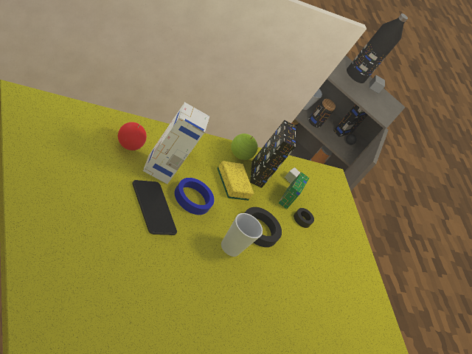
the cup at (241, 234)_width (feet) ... 0.2
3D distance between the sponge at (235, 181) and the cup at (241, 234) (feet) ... 0.8
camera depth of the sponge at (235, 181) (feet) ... 7.7
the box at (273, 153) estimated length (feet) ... 0.6
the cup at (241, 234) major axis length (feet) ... 0.4
